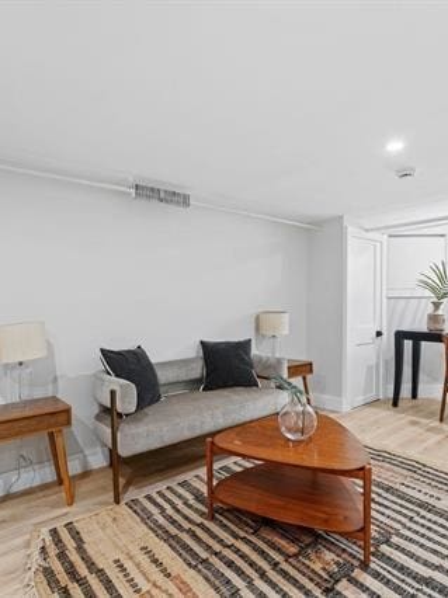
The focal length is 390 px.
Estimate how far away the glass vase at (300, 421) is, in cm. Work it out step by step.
Opposite edges: (297, 395), (297, 441)
Real size ≈ 27.7 cm
Apparent size = 441 − 395 = 46 px
Depth = focal length × real size ÷ apparent size = 390 × 27.7 ÷ 46 = 234.8 cm
